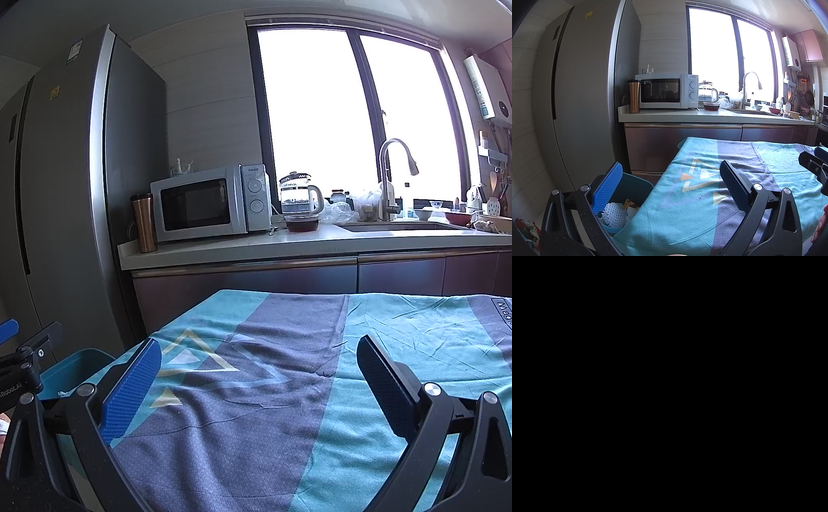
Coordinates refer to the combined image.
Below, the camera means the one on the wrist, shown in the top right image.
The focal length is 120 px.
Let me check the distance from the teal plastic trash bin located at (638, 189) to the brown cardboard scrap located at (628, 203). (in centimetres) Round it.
approximately 10 centimetres
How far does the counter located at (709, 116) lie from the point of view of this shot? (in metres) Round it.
approximately 0.66 metres
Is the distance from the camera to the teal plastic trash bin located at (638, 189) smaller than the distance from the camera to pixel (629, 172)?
yes
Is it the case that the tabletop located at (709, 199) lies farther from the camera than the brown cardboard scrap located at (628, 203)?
no
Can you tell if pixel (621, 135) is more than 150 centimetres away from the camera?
no
